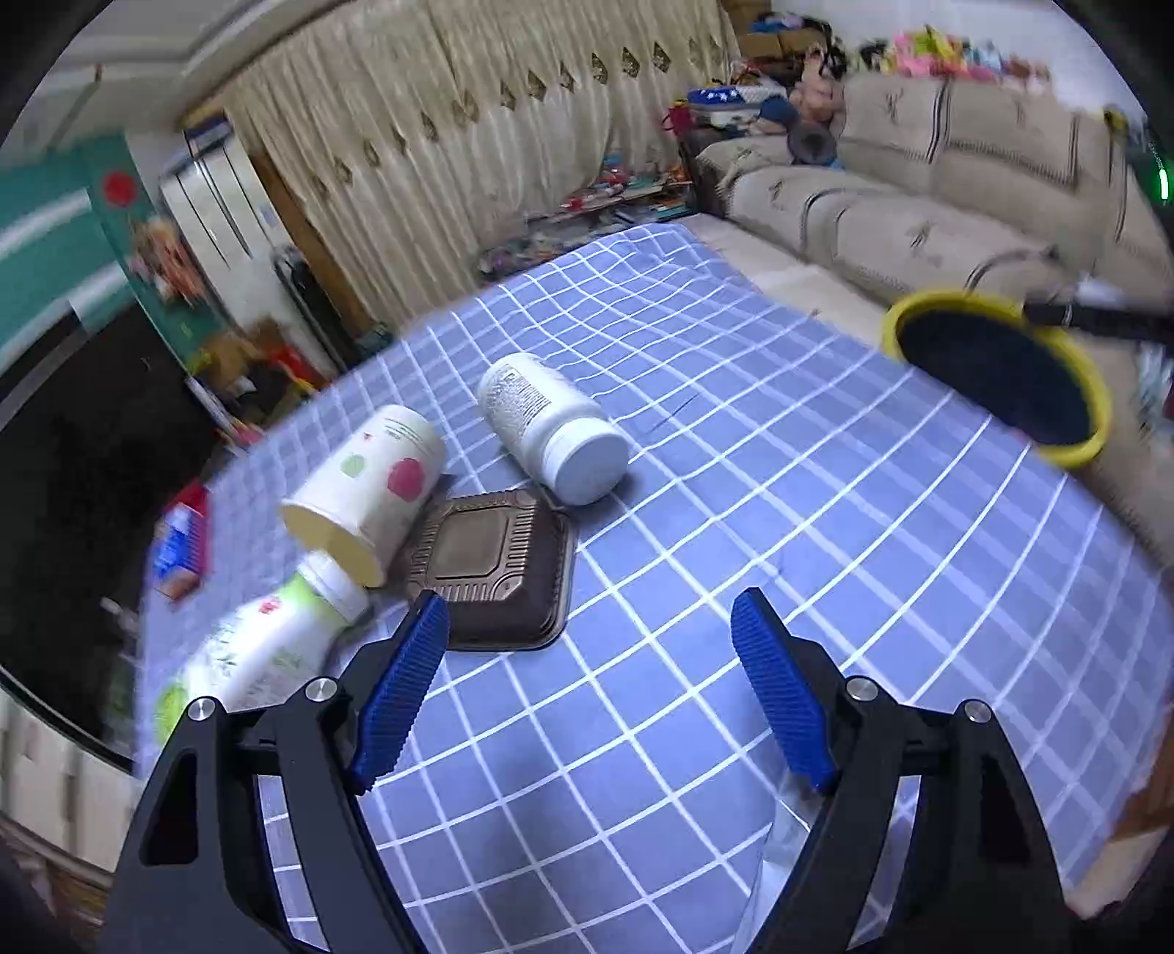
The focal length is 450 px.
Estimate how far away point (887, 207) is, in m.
0.938
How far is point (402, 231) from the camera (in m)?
2.233
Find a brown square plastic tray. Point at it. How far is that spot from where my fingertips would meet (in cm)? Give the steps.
Where the fingertips would meet: pixel (582, 601), depth ≈ 13.1 cm
Brown square plastic tray: pixel (500, 573), depth ≈ 16.6 cm
Ahead = object depth - fingertip depth = 16.6 - 13.1 = 3.5 cm
Right of the fingertips ≈ -3.1 cm
Down from the fingertips ≈ -0.1 cm
Distance = sqrt(ahead^2 + right^2 + down^2) = sqrt(3.5^2 + (-3.1)^2 + (-0.1)^2) = 4.7 cm
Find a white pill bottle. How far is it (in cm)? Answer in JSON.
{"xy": [551, 430], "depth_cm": 19.8}
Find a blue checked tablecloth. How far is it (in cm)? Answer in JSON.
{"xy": [734, 456], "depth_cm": 20.4}
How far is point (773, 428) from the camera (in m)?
0.207
